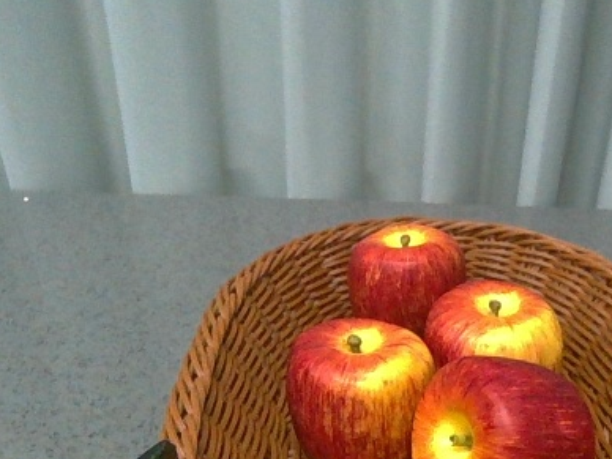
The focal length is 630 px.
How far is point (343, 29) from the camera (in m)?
0.58
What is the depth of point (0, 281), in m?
0.48
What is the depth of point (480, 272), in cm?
41.0
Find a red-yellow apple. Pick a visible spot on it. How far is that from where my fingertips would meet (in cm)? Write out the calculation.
Where the fingertips would meet: pixel (431, 448), depth: about 10.2 cm
Red-yellow apple: pixel (500, 428), depth: about 22.2 cm
Forward = object depth - fingertip depth = 22.2 - 10.2 = 12.0 cm
Right of the fingertips: about 3.5 cm
Down from the fingertips: about 1.8 cm
Straight-line distance = sqrt(forward^2 + right^2 + down^2) = sqrt(12.0^2 + 3.5^2 + 1.8^2) = 12.6 cm
